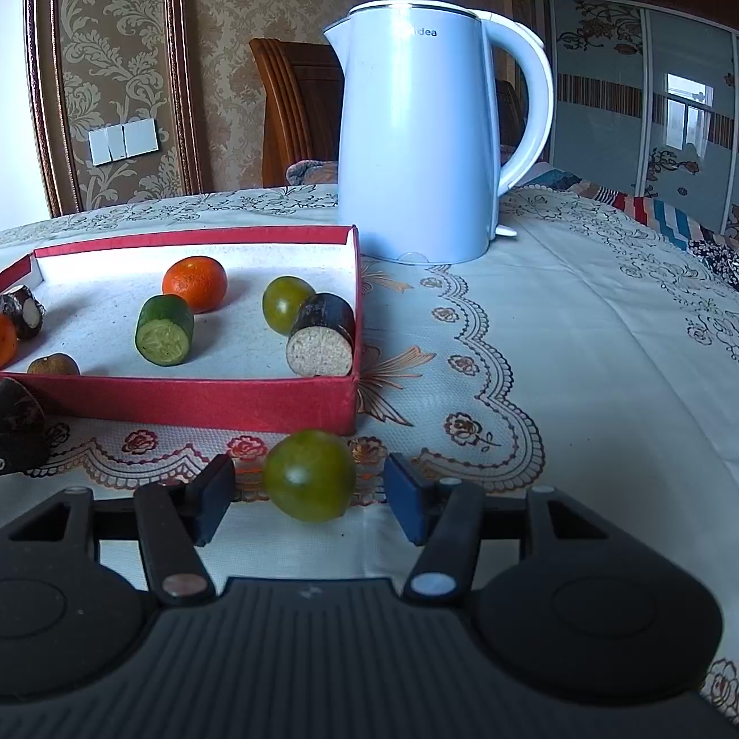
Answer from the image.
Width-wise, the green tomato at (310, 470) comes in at 33 mm.
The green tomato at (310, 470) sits 139 mm from the camera.
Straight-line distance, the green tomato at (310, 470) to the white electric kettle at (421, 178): 271 mm.
